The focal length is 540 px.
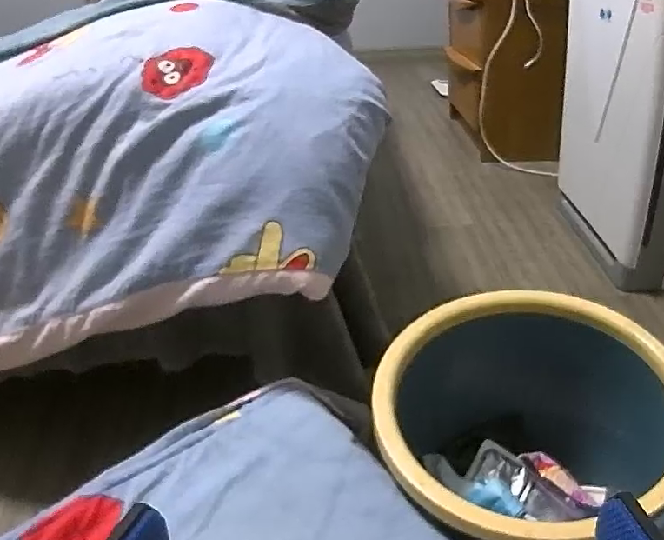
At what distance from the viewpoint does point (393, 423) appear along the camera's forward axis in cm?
36.9

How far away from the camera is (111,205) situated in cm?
50.8

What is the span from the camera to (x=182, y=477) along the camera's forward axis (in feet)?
1.24

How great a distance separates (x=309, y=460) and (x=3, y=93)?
1.891 ft

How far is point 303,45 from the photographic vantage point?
51.8cm

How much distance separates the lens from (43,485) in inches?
26.18

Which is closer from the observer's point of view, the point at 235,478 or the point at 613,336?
the point at 235,478

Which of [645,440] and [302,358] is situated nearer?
[645,440]

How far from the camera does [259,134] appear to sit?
43.9 cm

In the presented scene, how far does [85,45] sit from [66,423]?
1.852 ft

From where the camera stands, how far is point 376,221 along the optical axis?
121.0cm

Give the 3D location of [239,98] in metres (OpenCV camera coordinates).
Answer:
(-0.084, -0.155, 0.462)

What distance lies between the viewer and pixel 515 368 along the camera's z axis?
50.6 centimetres

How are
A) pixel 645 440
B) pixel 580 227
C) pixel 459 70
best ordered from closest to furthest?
pixel 645 440 < pixel 580 227 < pixel 459 70

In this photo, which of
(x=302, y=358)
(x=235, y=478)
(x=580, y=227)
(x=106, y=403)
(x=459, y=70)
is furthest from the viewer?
(x=459, y=70)

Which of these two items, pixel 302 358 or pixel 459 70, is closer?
pixel 302 358

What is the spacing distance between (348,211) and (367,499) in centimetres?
22.7

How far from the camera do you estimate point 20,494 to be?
65.5 centimetres

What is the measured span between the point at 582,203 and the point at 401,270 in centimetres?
42.8

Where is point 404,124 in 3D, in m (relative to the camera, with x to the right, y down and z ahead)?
(0.242, -0.511, 1.814)

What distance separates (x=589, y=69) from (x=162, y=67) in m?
0.81

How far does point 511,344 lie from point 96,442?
61.1 centimetres

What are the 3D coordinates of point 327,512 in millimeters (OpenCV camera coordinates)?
(-5, 166, 343)
